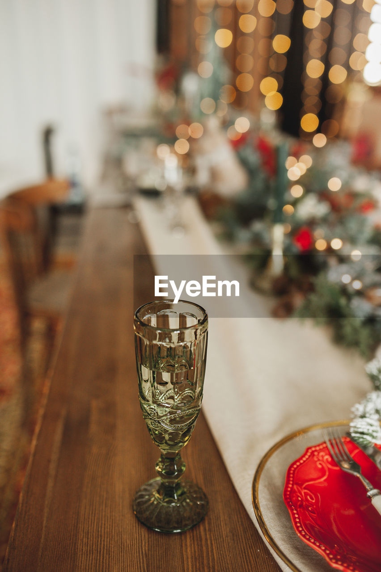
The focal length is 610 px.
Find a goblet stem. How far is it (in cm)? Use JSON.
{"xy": [170, 476], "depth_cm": 56.7}
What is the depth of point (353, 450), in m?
0.594
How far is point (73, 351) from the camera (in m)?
0.819
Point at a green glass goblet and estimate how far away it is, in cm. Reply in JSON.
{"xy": [170, 408], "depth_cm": 53.6}
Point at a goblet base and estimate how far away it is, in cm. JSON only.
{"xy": [170, 506], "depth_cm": 56.7}
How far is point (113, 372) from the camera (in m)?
0.770
